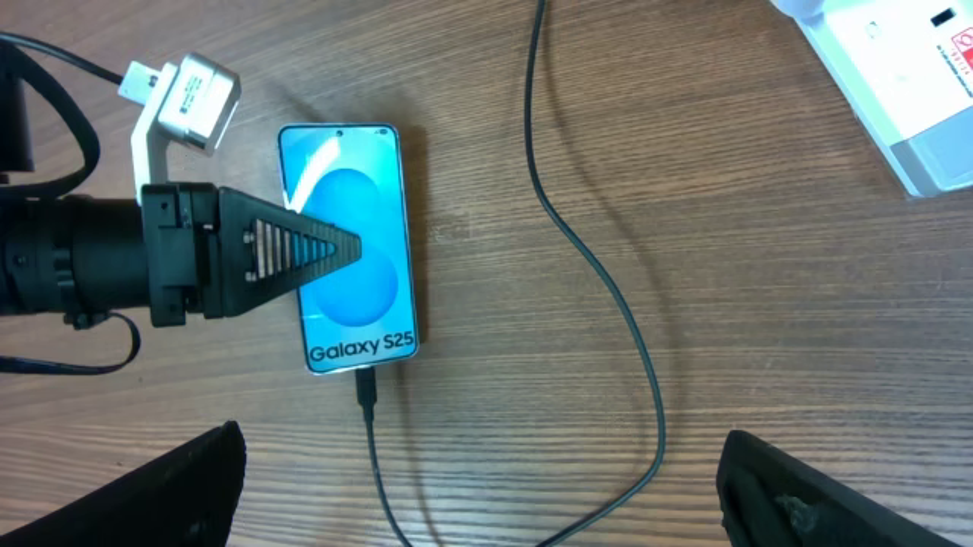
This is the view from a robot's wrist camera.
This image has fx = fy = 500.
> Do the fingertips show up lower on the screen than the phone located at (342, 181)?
Yes.
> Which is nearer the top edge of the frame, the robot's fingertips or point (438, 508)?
The robot's fingertips are closer to the top edge than point (438, 508).
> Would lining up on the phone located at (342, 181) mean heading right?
No
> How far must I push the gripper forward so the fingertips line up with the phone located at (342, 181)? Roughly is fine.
The phone located at (342, 181) lies ahead of the gripper tips, along the gripper axis, by 21 cm.
